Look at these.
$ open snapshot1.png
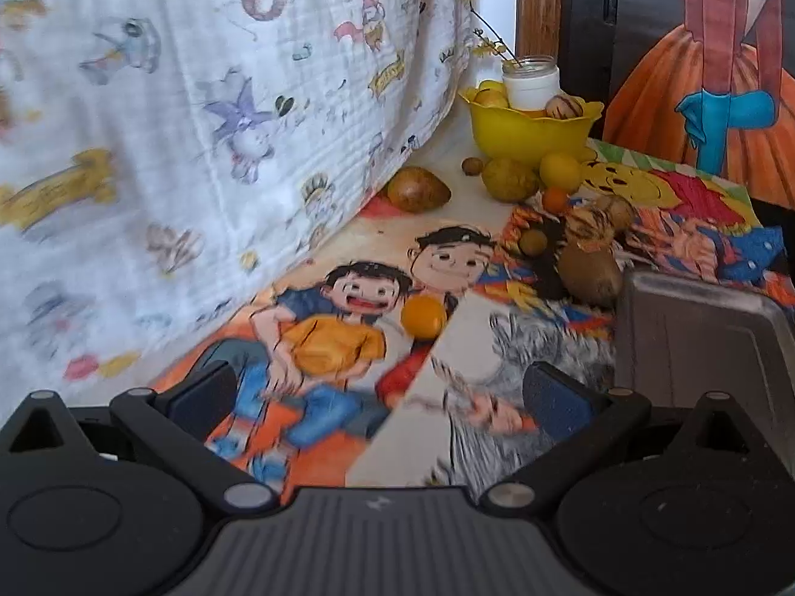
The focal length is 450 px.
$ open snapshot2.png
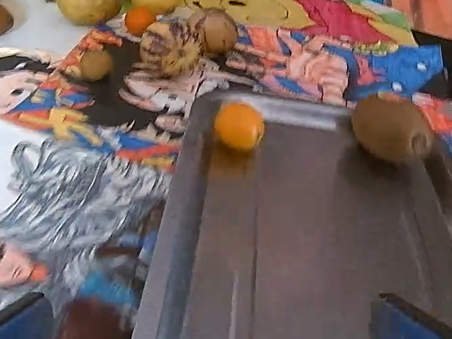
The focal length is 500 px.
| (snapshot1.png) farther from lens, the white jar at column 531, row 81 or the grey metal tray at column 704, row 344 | white jar |
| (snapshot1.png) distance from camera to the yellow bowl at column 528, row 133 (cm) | 55.4 |
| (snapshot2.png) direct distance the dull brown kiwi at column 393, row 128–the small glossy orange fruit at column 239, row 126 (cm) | 10.9 |
